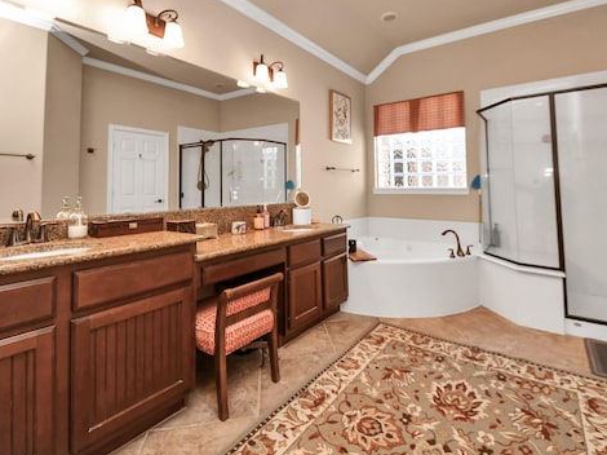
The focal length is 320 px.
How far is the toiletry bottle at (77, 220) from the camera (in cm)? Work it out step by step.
Endpoints: (78, 196), (78, 238)
Actual span ≈ 22.2 cm
Span in the image = 238 − 196 = 42 px
Depth = focal length × actual span ÷ span in the image = 320 × 22.2 ÷ 42 = 169.1 cm
